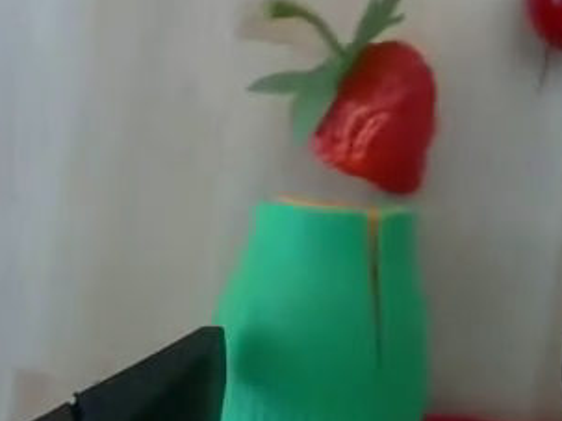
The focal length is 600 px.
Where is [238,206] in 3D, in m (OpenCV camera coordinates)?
(-0.012, -0.001, 0.182)

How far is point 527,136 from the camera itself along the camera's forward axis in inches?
6.39

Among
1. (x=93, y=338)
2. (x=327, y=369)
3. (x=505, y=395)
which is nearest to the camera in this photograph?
(x=327, y=369)

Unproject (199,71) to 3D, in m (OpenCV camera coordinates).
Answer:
(-0.024, -0.041, 0.185)

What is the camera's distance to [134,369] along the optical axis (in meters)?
0.086

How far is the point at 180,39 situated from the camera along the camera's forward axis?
0.186 metres

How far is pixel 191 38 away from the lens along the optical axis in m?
0.186

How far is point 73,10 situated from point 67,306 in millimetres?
87

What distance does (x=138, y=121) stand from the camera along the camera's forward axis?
0.185 meters

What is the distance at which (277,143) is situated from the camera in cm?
18.2

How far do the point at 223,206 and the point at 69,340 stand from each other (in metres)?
0.060

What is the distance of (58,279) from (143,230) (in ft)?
0.093

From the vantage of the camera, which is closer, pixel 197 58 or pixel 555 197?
pixel 555 197

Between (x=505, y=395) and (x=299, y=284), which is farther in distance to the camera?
(x=505, y=395)

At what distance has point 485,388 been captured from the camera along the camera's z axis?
0.157m

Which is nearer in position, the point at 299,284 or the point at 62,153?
the point at 299,284

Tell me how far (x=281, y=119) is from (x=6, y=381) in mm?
111

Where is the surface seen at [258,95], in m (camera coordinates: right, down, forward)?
(-0.006, -0.034, 0.184)

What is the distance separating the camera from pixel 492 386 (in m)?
0.157

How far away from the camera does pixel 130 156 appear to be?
18.4cm

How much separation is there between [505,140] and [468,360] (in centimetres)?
6.2

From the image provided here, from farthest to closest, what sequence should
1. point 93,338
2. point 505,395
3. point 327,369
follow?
point 93,338 > point 505,395 > point 327,369

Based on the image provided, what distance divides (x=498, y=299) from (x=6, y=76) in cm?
15.6
